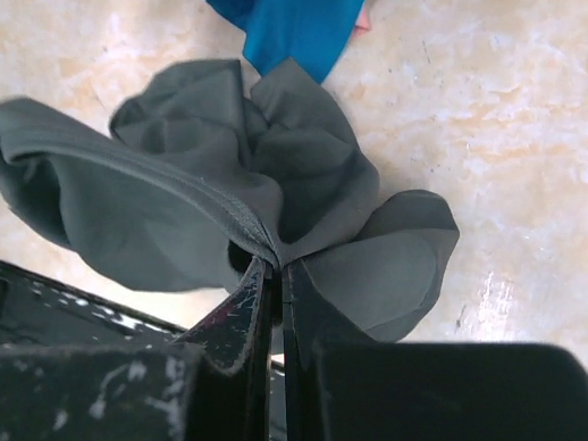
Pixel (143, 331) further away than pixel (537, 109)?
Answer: Yes
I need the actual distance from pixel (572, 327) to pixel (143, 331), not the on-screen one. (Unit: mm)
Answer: 406
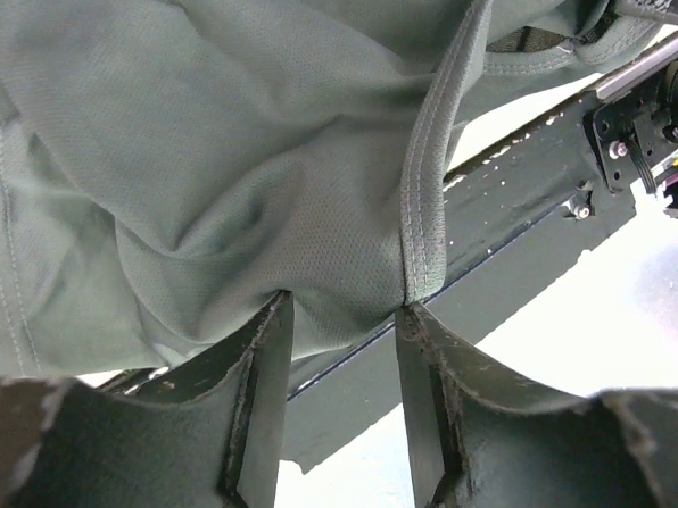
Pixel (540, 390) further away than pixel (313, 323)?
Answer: No
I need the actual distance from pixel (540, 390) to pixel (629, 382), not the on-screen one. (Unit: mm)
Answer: 418
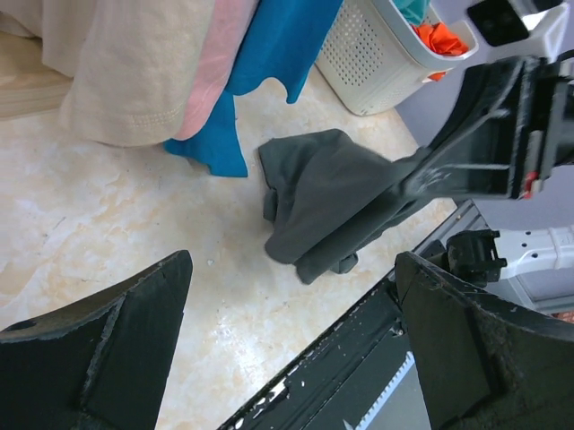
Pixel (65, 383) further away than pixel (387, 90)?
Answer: No
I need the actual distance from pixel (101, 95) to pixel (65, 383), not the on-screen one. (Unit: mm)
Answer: 197
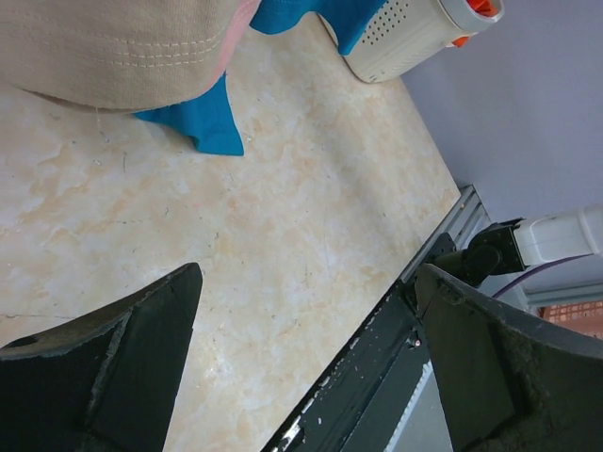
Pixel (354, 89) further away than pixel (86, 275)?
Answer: Yes
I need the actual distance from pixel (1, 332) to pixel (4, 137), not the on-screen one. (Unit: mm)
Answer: 141
